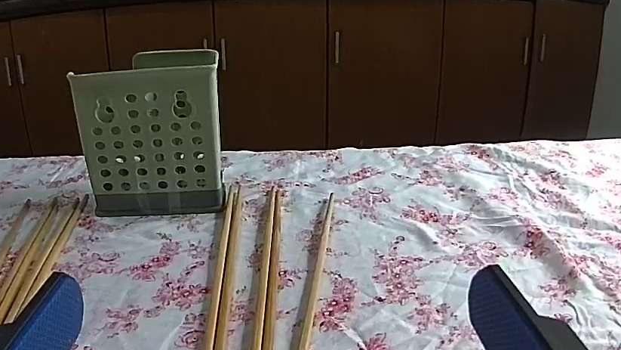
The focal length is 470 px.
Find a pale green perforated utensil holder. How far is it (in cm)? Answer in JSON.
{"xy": [154, 144], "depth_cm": 40.7}
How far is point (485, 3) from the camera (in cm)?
149.9
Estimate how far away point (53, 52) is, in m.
1.50
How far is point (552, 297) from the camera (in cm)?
29.6
